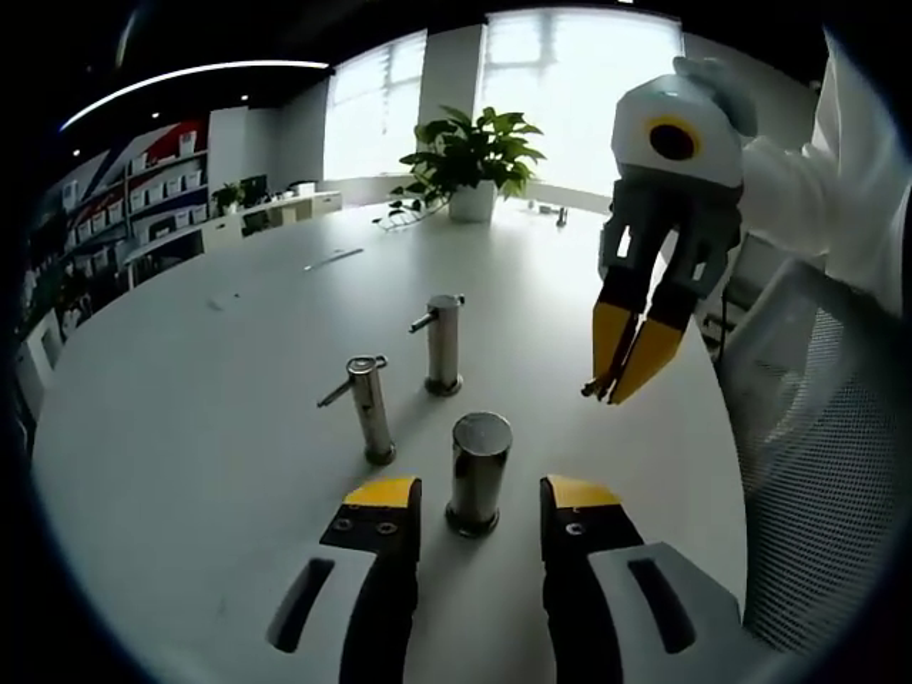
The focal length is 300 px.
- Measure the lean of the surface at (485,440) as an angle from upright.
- 89°
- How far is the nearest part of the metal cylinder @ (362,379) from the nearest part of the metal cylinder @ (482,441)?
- 0.04 meters
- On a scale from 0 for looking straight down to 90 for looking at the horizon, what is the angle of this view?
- 58°
